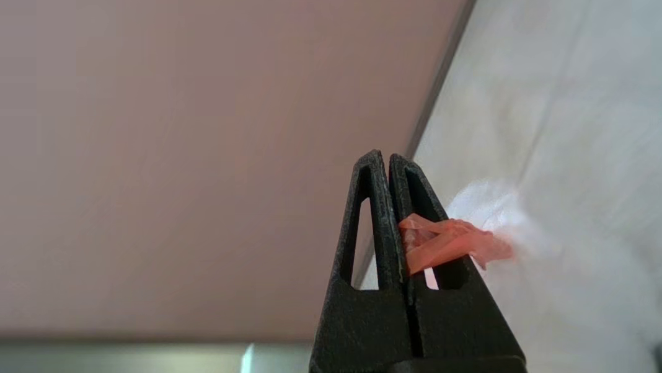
What's the depth of the surface at (261, 31) in this frame?
A. 43 centimetres
B. 72 centimetres
C. 120 centimetres
D. 26 centimetres
B

What's the depth of the surface at (224, 202) in this frame?
A. 18 centimetres
B. 76 centimetres
C. 157 centimetres
D. 37 centimetres
B

What's the depth of the surface at (203, 135) in this frame?
A. 152 centimetres
B. 73 centimetres
B

What's the depth of the surface at (491, 112) in this frame?
A. 142 centimetres
B. 65 centimetres
C. 209 centimetres
D. 96 centimetres
D

